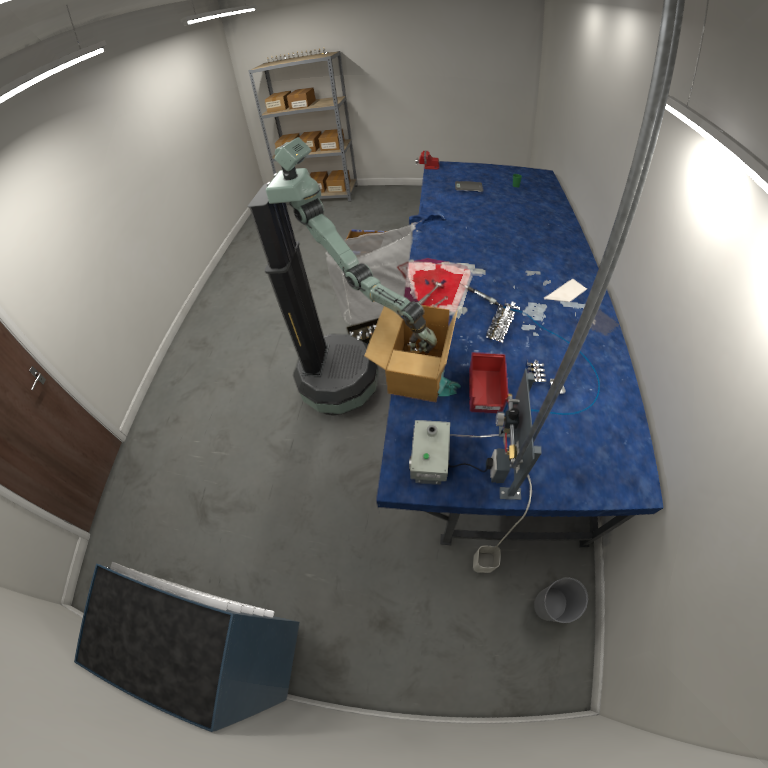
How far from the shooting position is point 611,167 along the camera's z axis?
6.186 feet

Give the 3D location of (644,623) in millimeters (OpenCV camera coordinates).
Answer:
(1172, 1077, 1270)

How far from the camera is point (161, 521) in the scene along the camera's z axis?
89.70 inches

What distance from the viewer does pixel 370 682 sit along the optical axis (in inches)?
66.30

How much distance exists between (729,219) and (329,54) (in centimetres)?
394.5

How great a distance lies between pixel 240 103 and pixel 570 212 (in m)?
3.928

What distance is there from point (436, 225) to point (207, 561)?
2657 millimetres

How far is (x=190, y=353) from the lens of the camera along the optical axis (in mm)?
3141

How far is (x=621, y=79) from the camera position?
1.496m

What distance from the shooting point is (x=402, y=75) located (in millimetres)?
3371

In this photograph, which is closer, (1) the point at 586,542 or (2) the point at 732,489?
(2) the point at 732,489

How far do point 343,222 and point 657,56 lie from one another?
163.24 inches

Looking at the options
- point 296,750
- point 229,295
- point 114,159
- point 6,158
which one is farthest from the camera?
point 229,295

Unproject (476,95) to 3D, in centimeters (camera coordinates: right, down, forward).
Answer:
(101.8, -317.6, 345.0)

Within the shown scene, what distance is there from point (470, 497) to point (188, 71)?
427.8 centimetres

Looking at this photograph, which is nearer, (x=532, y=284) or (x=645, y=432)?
(x=645, y=432)

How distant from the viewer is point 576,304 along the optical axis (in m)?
2.010

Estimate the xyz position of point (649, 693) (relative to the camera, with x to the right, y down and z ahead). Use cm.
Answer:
(112.6, 131.2, 102.8)

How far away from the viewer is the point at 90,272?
2180 millimetres

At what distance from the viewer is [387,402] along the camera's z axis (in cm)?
270.8

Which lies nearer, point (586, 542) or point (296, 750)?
point (296, 750)

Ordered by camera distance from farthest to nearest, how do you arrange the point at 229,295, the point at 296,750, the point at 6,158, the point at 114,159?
1. the point at 229,295
2. the point at 114,159
3. the point at 6,158
4. the point at 296,750

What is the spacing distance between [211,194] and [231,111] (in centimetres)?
114.1
